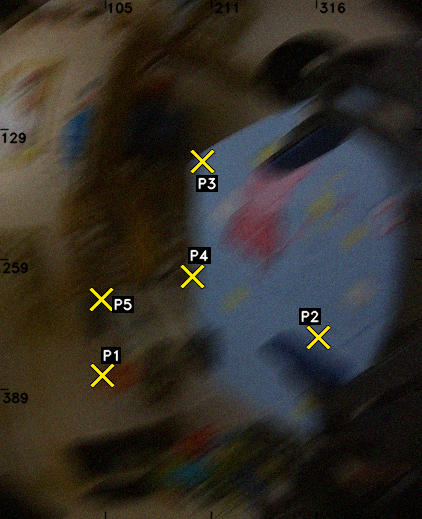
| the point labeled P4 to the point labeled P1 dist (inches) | 60.8 |
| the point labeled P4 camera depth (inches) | 55.7 |
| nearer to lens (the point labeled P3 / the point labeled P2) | point labeled P2 |
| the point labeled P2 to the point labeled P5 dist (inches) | 117.3 |
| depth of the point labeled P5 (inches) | 102.6 |
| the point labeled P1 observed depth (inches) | 64.3 |
